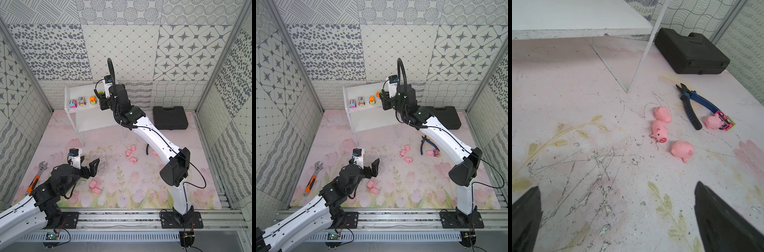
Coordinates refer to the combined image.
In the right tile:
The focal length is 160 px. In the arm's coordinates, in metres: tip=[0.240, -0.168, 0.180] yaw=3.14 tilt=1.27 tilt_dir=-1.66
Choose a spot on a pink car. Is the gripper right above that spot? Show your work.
Pink car: at (725, 122)
Going straight down, the gripper lands at: (583, 241)
Gap right in the image ≈ 0.329 m
Gap up in the image ≈ 0.235 m
Image right, in the arm's axes = (cos(yaw), sin(yaw)) = (cos(3.14), sin(3.14)) = (-1.000, 0.002)
Image up, in the arm's axes = (-sin(yaw), cos(yaw)) = (-0.002, -1.000)
Move = gap right × image right + gap up × image up = 0.329 × (-1.000, 0.002) + 0.235 × (-0.002, -1.000) = (-0.329, -0.234) m
New position = tip + move = (0.240, -0.168) + (-0.329, -0.234) = (-0.089, -0.402) m
Length of the move = √((-0.329)² + (-0.234)²) = 0.404 m
Lined up (within 0.02 m)? 0.404 ≥ 0.02, so no
